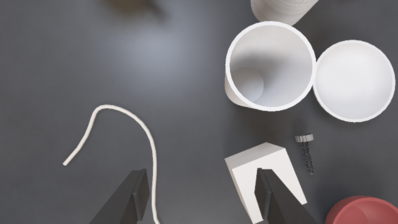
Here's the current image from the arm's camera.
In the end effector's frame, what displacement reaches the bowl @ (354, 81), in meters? 0.182 metres right, then 0.007 metres up, then 0.159 metres forward
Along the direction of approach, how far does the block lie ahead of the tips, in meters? 0.072 metres
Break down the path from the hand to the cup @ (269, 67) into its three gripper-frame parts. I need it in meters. 0.073 metres right, then 0.027 metres up, then 0.140 metres forward
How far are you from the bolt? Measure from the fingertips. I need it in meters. 0.177 metres
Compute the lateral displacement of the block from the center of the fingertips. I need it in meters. 0.044 metres right
